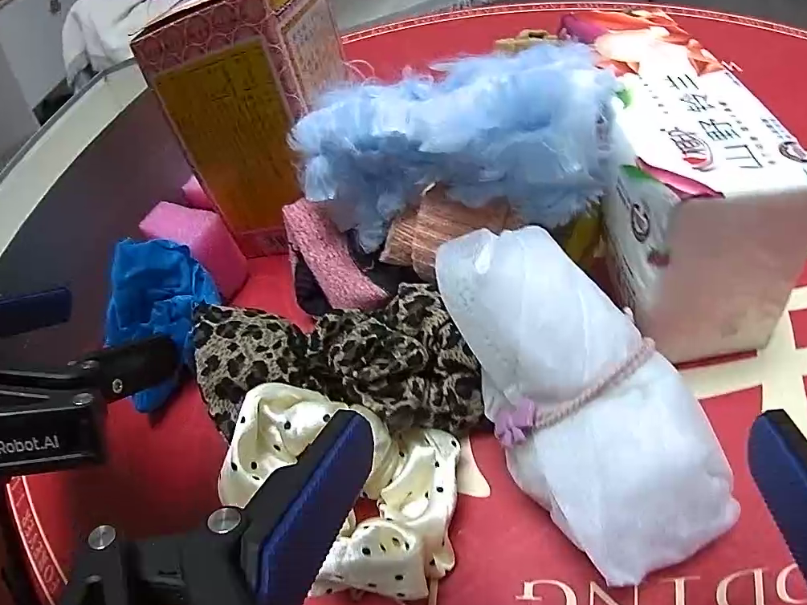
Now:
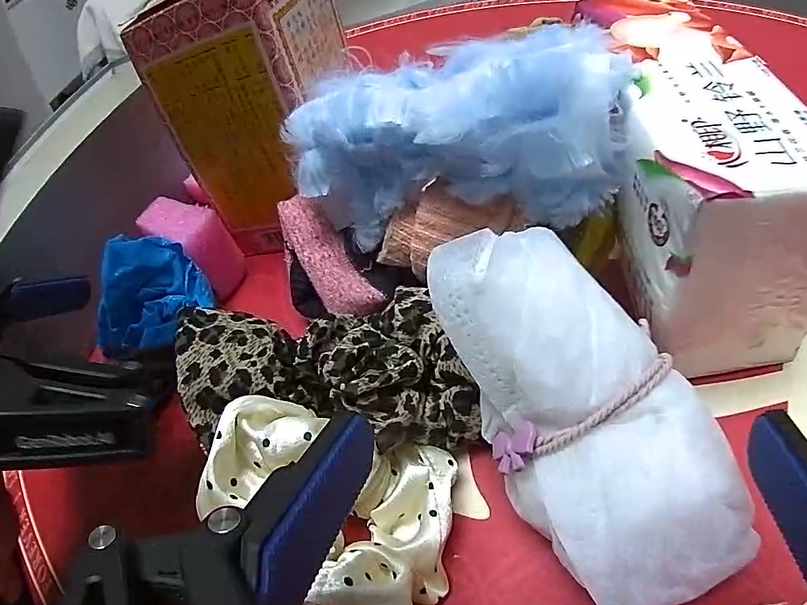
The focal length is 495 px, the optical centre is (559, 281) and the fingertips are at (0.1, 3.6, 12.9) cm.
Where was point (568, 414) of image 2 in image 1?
[564, 390]
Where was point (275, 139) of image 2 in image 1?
[281, 146]
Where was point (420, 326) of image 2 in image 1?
[423, 319]
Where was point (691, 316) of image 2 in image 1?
[671, 307]
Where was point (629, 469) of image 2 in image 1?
[619, 442]
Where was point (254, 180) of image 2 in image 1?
[261, 185]
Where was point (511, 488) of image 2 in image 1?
[512, 462]
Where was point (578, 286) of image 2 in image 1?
[569, 279]
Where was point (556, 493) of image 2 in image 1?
[554, 464]
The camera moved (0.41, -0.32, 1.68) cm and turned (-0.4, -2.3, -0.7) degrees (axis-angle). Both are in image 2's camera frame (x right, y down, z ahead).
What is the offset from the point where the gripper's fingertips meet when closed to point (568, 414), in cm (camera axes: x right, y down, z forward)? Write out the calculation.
In image 1: (564, 390)
Lens distortion: small
Corrected for the turn = (564, 390) rotated by (0.4, 2.3, 0.7) degrees = (583, 387)
Shift in y = 387 - 414 = -27 px
Pixels from centre = 387 - 281 = 106 px
Depth = (focal length · move down - pixels from centre · move ahead) / shift = (495 · (-0.32) - 106 · 1.68) / (-27) = (-158.4 - 178.08) / (-27) = -336.48 / (-27) = 12.5 cm
Right of the camera = (x - centre x) · depth / focal length = (568 - 559) · 12.5 / 495 = 0.2 cm
Down from the camera = (y - centre y) · depth / focal length = (414 - 281) · 12.5 / 495 = 3.4 cm
From the fingertips = (right, down, depth) - fingertips = (0.2, 3.4, 12.5) - (0.1, 3.6, 12.9) = (0.1, -0.2, -0.4) cm
Between the fingers? yes
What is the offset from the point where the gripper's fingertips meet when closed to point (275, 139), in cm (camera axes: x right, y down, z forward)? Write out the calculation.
In image 1: (281, 146)
Lens distortion: large, but it has little effect on this depth
Corrected for the turn = (281, 146) rotated by (0.4, 2.3, 0.7) degrees = (308, 142)
Shift in x = 308 - 275 = 33 px
Pixels from centre = 308 - 559 = -251 px
Depth = (focal length · move right - pixels from centre · move ahead) / shift = (495 · 0.41 - (-251) · 1.68) / 33 = (202.95 - (-421.68)) / 33 = 624.63 / 33 = 18.9 cm
Right of the camera ≈ -12.8 cm
Down from the camera ≈ -6.4 cm
From the fingertips = (right, down, depth) - fingertips = (-12.8, -6.4, 18.9) - (0.1, 3.6, 12.9) = (-12.9, -10.0, 6.0) cm
Between the fingers? no
